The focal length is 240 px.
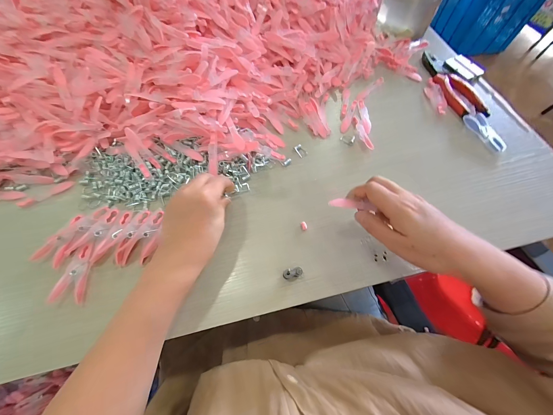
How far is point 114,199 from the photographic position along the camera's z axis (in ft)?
1.163

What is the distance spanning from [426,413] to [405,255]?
0.401 feet

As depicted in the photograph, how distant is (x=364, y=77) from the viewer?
0.480 meters

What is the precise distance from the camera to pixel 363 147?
0.402 m

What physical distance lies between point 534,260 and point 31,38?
3.741 feet

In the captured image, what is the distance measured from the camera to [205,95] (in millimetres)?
377

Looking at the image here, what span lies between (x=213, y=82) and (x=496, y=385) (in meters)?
0.527

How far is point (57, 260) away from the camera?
1.008ft

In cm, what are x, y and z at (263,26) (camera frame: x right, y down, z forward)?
(-2.4, -35.8, 46.4)

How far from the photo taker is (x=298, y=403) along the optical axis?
0.194 metres

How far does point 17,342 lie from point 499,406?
75.2cm

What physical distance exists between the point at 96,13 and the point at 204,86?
27.7cm

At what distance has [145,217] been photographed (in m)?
0.334

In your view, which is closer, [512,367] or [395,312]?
[512,367]

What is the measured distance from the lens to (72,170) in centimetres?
37.3

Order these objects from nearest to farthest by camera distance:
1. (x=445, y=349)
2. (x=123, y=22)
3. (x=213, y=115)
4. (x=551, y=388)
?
(x=551, y=388) < (x=445, y=349) < (x=213, y=115) < (x=123, y=22)

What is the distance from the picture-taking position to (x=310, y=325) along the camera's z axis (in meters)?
0.354

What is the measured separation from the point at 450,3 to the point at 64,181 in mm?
2467

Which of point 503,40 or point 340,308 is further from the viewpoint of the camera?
point 503,40

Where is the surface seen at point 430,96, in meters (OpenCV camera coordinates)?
(0.291, -0.210, 0.445)

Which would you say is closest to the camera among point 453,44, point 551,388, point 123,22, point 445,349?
point 551,388

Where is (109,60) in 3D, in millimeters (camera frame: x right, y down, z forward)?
(-292, -256, 411)
